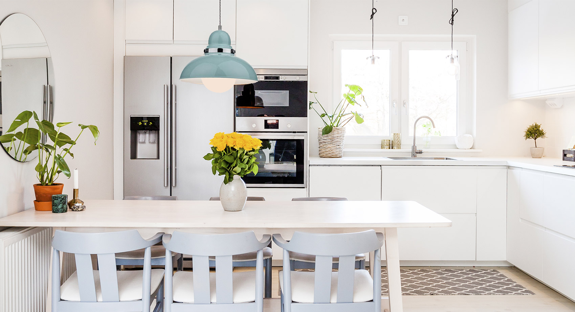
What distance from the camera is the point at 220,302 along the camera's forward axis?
185 cm

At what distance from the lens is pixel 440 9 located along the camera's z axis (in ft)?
13.8

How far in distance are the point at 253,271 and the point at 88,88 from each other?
6.64ft

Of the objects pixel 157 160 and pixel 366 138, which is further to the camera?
pixel 366 138

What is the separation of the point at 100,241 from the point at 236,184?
73 centimetres

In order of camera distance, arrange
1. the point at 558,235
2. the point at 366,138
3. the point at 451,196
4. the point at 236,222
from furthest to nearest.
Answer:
the point at 366,138
the point at 451,196
the point at 558,235
the point at 236,222

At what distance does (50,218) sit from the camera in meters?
2.10

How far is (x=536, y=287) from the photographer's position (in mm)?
3270

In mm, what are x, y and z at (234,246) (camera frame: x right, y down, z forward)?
(-224, 380, 1776)

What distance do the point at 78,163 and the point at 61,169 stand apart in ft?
2.80

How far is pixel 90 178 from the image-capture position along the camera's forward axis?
3219 mm

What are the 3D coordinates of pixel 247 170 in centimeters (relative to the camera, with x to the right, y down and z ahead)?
(-21, 8, 225)

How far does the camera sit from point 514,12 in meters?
4.02

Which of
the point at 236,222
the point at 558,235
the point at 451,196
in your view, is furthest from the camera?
the point at 451,196

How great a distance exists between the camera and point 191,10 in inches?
143

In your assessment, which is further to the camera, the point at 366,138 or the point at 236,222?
the point at 366,138

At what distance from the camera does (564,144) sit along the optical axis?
3.88 meters

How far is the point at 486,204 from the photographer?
11.9 ft

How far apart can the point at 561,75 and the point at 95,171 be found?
3714mm

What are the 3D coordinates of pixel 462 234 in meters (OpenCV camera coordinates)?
(1.52, 0.68, 3.66)

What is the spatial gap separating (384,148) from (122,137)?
2.50m

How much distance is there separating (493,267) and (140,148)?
3.29 meters
